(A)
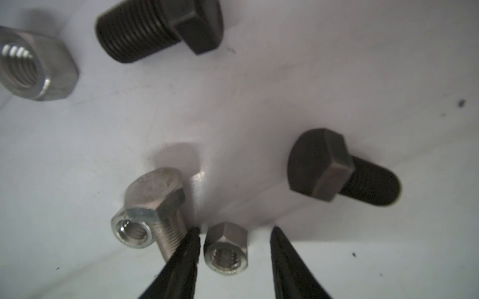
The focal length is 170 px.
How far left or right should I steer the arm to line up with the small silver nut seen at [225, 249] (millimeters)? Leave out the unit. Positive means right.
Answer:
-5
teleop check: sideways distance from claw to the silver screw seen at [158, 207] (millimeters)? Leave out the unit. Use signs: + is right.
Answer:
-31
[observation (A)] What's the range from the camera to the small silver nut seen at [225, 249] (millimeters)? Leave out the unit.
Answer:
85
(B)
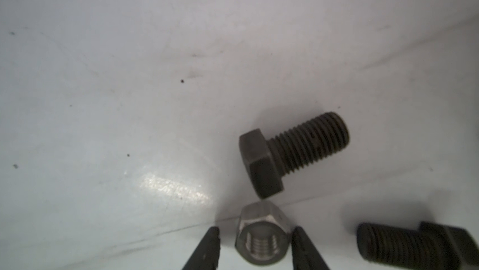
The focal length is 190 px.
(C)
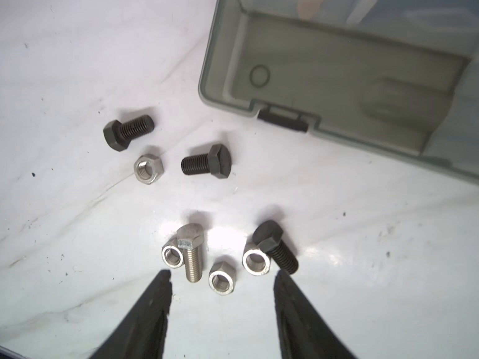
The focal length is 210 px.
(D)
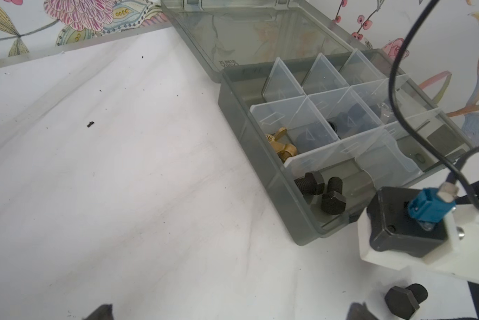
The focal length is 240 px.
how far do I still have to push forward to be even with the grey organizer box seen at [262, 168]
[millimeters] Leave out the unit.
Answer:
166
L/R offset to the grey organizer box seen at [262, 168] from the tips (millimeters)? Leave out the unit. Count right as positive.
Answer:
32
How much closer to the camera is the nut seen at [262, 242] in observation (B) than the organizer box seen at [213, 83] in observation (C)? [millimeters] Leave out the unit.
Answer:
52
